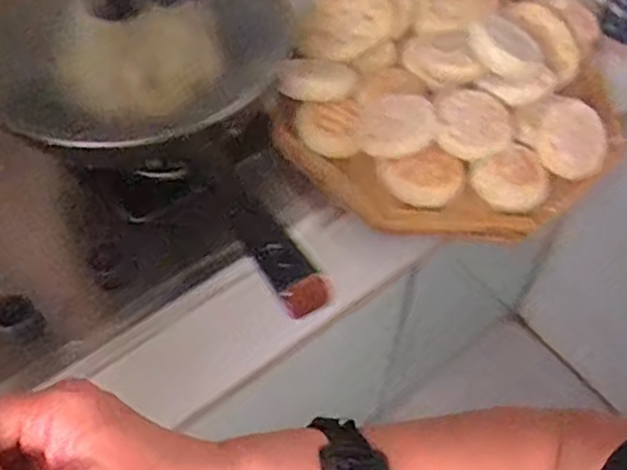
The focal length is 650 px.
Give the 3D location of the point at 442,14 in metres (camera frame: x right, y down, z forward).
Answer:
(0.168, -0.287, 0.861)

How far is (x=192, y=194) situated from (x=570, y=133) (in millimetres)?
415

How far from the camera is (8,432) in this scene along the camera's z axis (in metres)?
0.273

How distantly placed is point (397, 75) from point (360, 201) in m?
0.203

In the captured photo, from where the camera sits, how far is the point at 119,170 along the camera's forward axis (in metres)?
0.729

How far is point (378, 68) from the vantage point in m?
0.824

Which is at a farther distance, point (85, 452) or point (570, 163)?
point (570, 163)

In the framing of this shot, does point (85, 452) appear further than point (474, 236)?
No

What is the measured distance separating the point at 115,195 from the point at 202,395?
319 mm

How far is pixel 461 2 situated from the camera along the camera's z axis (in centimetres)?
89.0

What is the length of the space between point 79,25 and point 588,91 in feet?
1.958

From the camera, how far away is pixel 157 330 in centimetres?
85.7

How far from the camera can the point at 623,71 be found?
1007 mm

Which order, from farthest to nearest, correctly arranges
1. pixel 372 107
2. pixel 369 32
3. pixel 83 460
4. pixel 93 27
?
1. pixel 369 32
2. pixel 372 107
3. pixel 93 27
4. pixel 83 460

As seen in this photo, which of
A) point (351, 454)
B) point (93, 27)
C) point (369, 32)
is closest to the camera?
point (351, 454)

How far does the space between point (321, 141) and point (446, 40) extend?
8.15 inches

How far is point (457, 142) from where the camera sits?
69.3 cm

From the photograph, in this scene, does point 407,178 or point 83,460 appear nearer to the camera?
point 83,460

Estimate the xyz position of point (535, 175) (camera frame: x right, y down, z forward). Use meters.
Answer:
(0.239, -0.064, 0.704)

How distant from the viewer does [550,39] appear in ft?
2.682

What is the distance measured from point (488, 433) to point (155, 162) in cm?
50.3

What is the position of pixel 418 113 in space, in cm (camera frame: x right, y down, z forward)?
(11.0, -12.7, 68.9)

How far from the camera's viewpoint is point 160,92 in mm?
660
